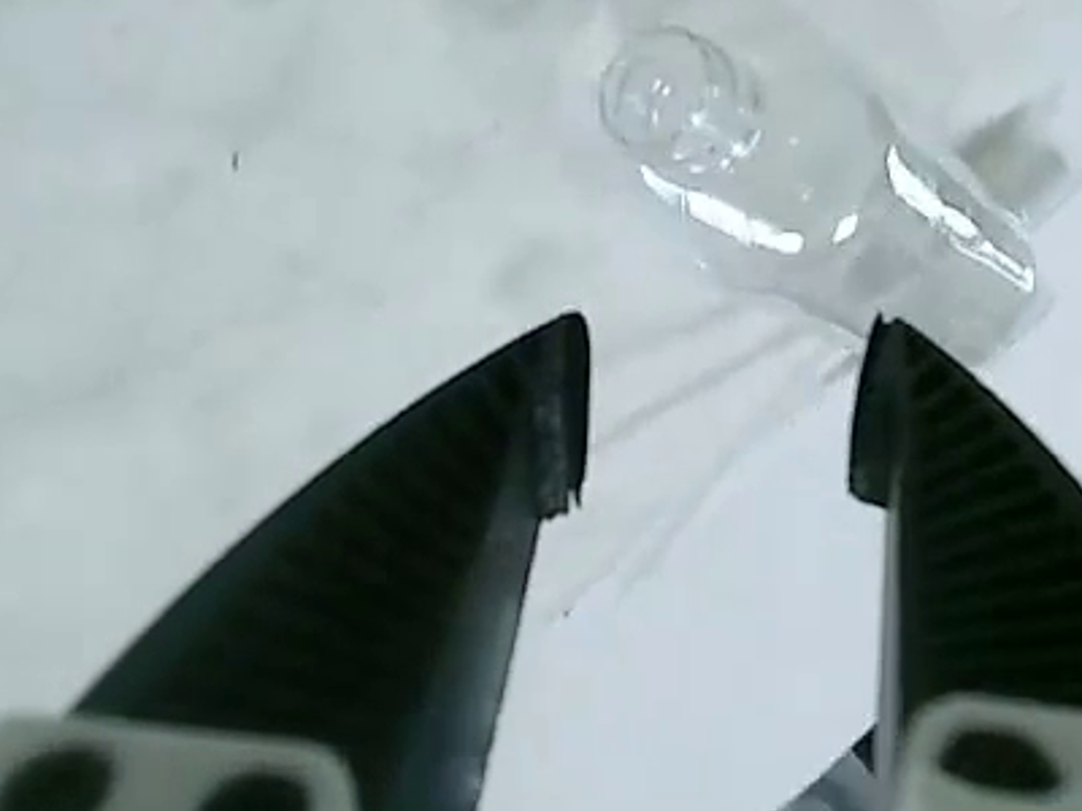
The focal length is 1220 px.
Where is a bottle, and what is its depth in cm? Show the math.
Location: (812, 204)
Endpoints: (775, 290), (858, 90)
Size in the image = √((858 - 775)² + (290 - 90)²) = 217 px
Actual size ≈ 4.3 cm
Distance from the camera = focal length · actual size / size in the image = 1220 · 4.3 / 217 = 24.2 cm
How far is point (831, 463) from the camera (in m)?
0.295
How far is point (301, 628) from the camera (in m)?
0.092
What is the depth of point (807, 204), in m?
0.234
